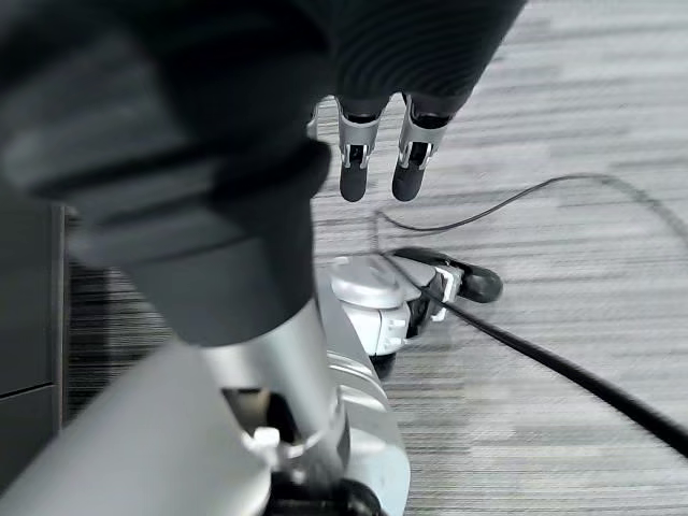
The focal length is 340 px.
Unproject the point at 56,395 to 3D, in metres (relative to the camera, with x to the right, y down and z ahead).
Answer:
(-0.342, 0.153, 0.432)

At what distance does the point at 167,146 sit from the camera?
5.1cm

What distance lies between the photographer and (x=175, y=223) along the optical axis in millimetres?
61

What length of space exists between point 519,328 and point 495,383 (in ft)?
0.346

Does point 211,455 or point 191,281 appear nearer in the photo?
point 191,281

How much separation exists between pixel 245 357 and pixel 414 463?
63.3 cm

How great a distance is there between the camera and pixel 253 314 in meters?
0.085

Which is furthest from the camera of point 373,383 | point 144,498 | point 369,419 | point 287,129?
point 373,383

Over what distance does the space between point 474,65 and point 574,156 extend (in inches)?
26.63

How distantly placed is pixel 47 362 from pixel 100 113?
1.660 ft

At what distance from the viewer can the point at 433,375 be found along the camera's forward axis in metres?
0.618

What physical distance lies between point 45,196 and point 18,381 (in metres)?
0.469

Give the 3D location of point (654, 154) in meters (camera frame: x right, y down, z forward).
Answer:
(0.560, -0.205, 0.582)

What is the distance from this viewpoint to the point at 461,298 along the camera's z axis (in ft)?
2.007

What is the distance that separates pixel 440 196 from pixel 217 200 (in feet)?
2.063

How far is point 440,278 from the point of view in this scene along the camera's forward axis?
51.5 cm

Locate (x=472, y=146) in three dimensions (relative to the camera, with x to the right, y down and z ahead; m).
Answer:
(0.265, -0.233, 0.627)

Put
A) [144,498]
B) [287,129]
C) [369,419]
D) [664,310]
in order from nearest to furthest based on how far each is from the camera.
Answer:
[287,129]
[144,498]
[369,419]
[664,310]

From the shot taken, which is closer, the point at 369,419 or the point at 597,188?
the point at 369,419

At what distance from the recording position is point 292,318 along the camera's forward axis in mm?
96

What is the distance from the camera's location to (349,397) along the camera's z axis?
6.76 inches

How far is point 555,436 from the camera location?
584mm

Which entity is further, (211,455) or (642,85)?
(642,85)
